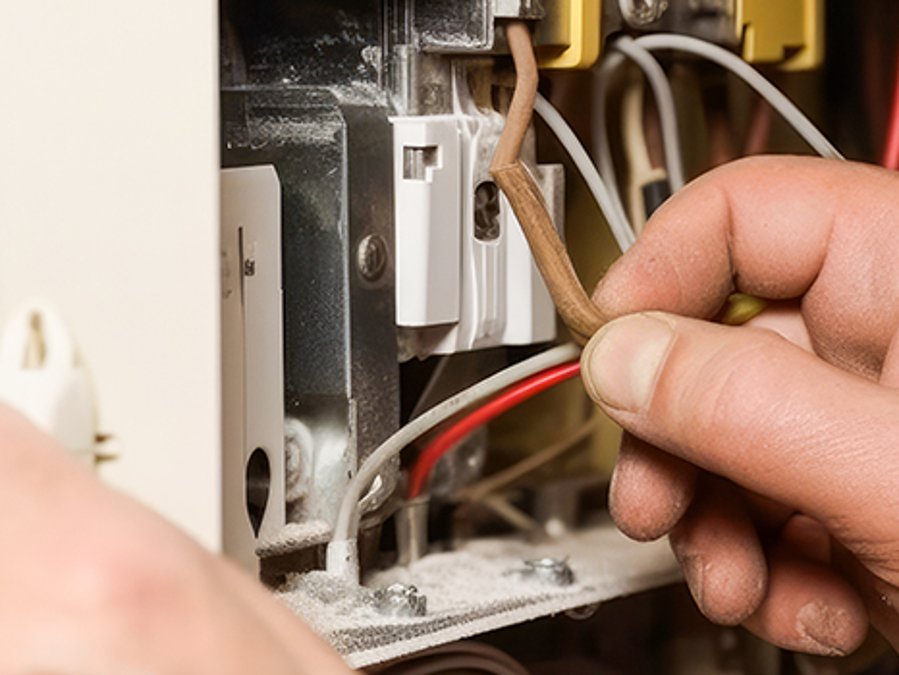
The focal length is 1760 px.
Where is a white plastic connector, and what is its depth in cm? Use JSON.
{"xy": [462, 240], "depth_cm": 34.7}
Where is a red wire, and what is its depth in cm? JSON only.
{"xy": [481, 419], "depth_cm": 36.0}
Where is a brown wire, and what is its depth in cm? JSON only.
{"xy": [535, 197], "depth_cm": 31.4}
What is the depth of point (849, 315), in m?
0.35
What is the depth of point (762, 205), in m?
0.35
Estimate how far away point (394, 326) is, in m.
0.34
